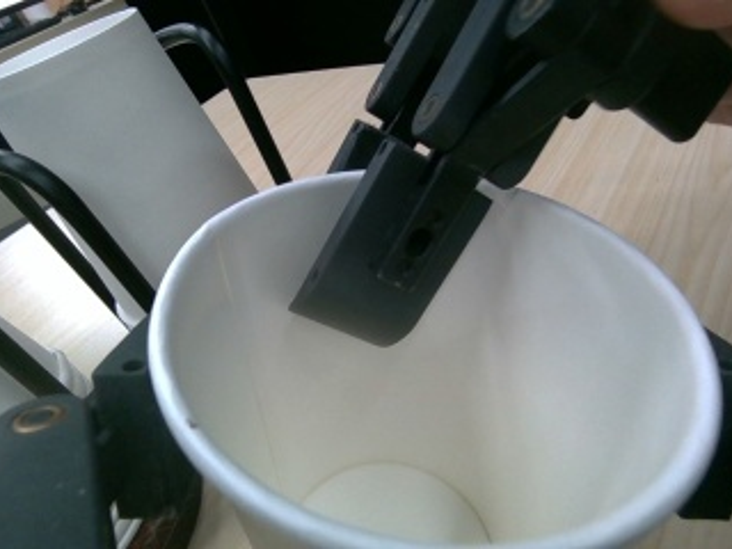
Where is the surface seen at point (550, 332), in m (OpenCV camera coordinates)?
(0.034, 0.011, 0.092)

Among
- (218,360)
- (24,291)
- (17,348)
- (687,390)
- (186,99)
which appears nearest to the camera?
(687,390)

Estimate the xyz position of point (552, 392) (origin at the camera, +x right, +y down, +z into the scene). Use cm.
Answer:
(3.5, 2.2, 9.3)

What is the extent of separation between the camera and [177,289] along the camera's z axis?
0.07m

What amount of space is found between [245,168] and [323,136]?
2.72 inches

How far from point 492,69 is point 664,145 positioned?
0.754ft

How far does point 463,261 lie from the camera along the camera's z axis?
9.9 centimetres

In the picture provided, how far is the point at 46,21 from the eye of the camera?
1.47 metres

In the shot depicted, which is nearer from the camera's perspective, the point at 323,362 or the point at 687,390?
the point at 687,390

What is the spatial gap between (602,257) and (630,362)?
17 millimetres

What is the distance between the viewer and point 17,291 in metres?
0.36

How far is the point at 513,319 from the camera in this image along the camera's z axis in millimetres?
98

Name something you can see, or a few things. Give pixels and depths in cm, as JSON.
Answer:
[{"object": "white paper cup", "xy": [506, 378], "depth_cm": 10.2}]

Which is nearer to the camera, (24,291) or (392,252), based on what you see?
(392,252)

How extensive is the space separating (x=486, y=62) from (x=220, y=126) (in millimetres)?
477

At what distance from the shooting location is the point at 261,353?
94mm

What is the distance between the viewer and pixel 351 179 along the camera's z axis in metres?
0.09

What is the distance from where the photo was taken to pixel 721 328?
175 millimetres
